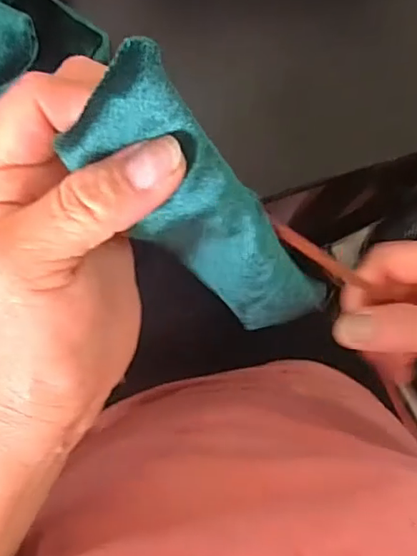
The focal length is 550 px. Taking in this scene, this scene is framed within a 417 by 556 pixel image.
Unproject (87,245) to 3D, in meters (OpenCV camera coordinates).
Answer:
(-0.038, -0.010, 0.169)

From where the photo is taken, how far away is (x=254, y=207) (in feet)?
0.69

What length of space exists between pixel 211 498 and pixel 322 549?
0.06 meters

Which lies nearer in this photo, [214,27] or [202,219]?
[202,219]

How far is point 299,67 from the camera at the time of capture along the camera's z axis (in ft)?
1.60

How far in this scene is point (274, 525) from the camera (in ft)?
0.77

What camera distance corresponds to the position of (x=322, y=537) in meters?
0.23

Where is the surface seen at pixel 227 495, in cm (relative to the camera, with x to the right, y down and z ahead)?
(0.8, 10.4, 25.9)

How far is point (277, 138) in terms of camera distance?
51.9cm

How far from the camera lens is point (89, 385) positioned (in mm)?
196

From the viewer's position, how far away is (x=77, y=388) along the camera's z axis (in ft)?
0.62

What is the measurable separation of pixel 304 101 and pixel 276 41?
56mm

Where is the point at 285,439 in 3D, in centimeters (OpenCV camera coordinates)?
(4.2, 9.1, 30.6)

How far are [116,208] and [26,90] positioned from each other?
47mm

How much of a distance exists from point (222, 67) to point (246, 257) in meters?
0.32

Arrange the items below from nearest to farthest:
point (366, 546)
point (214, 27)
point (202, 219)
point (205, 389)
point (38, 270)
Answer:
point (38, 270), point (202, 219), point (366, 546), point (205, 389), point (214, 27)

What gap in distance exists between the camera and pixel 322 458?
279 millimetres

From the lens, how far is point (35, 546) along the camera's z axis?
0.28 meters

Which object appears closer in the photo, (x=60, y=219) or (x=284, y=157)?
(x=60, y=219)

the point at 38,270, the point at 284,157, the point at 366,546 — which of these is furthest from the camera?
the point at 284,157

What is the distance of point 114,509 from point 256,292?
0.13m

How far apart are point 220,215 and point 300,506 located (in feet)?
0.45

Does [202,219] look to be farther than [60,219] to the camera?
Yes
